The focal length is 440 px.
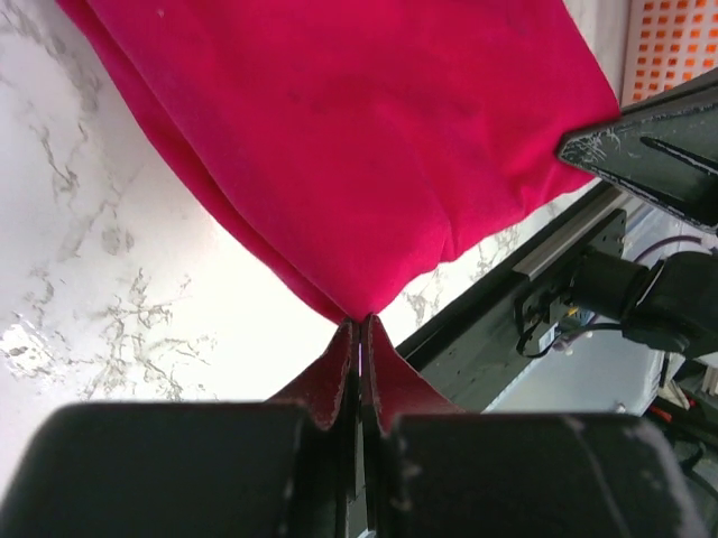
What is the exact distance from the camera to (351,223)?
15.3 centimetres

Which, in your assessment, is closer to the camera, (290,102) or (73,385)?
(290,102)

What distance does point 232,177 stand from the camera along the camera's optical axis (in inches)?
5.86

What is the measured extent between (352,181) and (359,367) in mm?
79

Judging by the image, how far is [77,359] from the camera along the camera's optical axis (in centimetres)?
19.7

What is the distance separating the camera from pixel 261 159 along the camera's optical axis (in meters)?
0.151

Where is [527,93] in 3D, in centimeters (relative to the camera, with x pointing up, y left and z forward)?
(8.4, -7.7, 20.7)

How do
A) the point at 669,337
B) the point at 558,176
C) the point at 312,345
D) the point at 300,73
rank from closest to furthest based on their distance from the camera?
the point at 300,73
the point at 558,176
the point at 312,345
the point at 669,337

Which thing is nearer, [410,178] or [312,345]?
[410,178]

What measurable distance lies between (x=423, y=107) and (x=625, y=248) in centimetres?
46.2

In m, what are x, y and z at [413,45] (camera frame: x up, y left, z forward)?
(0.101, -0.021, 0.195)

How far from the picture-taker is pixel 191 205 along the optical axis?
206 millimetres

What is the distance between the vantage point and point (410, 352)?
349mm

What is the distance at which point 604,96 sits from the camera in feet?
0.675

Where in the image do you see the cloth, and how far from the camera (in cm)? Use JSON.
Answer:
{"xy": [338, 147], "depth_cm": 16.5}

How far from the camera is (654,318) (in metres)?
0.383

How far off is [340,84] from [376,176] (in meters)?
0.044

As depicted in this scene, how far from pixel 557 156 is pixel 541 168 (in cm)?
1.0
